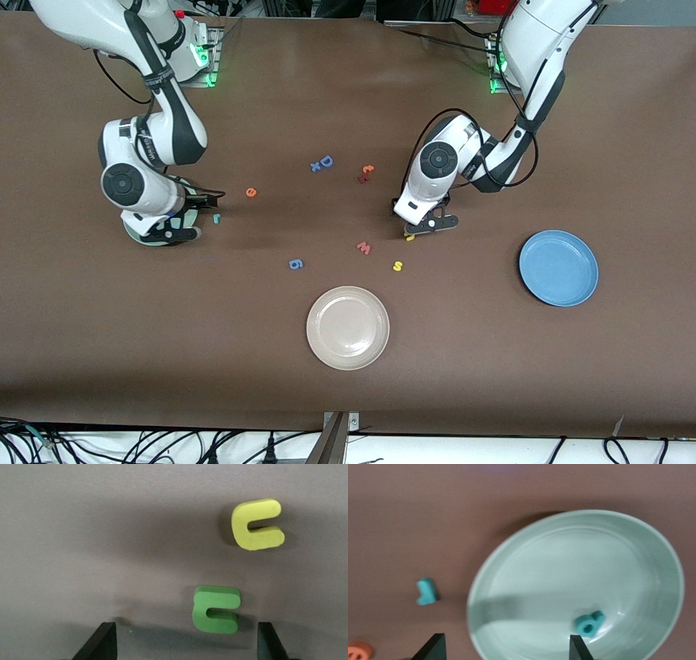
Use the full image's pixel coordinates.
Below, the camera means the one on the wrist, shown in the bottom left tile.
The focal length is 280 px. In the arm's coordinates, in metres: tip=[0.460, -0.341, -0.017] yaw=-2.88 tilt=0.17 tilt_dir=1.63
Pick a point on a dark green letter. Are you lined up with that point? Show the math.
Dark green letter: pixel (203, 608)
Spot straight below the gripper: (186, 631)
Gap right in the image ~ 0.012 m
Gap up in the image ~ 0.024 m
Image right, in the arm's axes = (cos(yaw), sin(yaw)) = (cos(-2.88), sin(-2.88)) = (-0.966, -0.259)
Image up, in the arm's axes = (-sin(yaw), cos(yaw)) = (0.259, -0.966)
Move = gap right * image right + gap up * image up = 0.012 * (-0.966, -0.259) + 0.024 * (0.259, -0.966) = (-0.005, -0.026) m
New position = tip + move = (0.460, -0.341) + (-0.005, -0.026) = (0.455, -0.367) m
Distance to move = sqrt((-0.005)**2 + (-0.026)**2) = 0.026 m
Lined up (within 0.02 m)? 0.026 >= 0.02, so no
